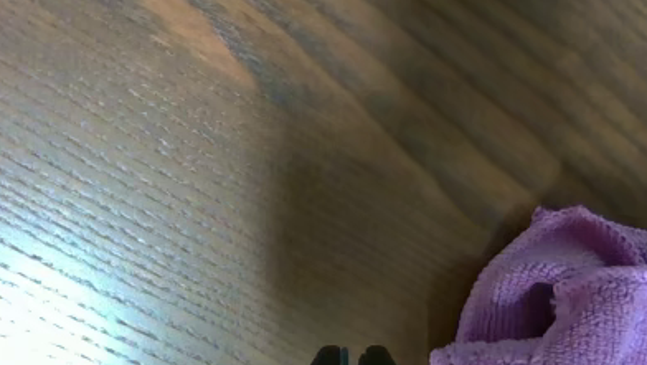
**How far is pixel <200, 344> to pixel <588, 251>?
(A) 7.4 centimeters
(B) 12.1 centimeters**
B

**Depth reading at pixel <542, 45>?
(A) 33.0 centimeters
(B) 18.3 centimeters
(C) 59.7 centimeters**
B

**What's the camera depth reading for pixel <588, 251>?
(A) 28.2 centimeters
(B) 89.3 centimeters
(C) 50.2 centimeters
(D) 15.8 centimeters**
D

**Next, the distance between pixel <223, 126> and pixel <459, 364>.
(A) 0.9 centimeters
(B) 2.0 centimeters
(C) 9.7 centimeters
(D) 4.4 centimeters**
C

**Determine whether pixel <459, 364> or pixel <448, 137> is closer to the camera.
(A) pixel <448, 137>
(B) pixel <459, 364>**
B

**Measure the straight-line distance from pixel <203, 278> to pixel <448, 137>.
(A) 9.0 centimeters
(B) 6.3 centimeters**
A

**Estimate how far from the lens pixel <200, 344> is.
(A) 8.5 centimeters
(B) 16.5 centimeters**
B

